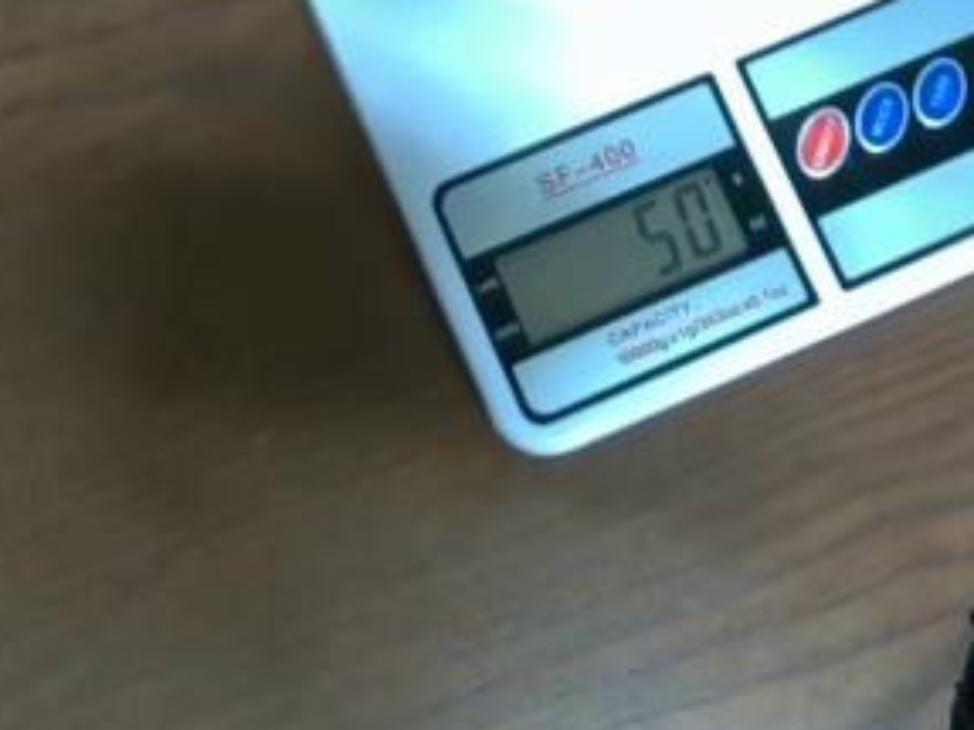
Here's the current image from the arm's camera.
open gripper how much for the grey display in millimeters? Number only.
20
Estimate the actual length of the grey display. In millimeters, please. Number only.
51
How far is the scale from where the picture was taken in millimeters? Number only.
237
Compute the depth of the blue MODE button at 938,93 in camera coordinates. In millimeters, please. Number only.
239
